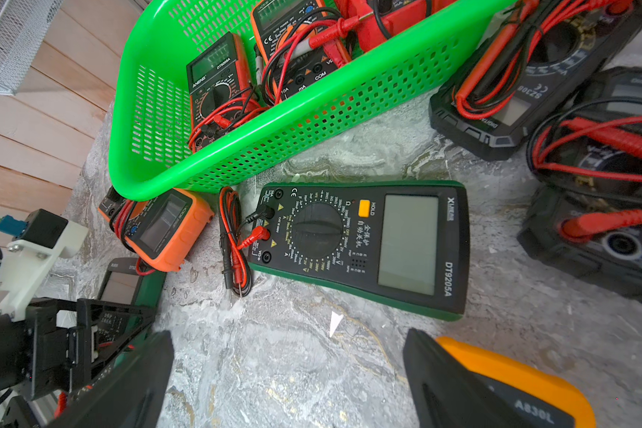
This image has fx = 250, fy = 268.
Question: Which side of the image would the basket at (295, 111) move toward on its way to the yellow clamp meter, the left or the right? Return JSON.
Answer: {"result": "right"}

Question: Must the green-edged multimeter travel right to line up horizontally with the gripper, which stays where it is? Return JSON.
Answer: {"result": false}

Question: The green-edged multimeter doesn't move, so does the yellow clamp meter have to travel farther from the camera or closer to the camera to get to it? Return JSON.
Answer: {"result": "farther"}

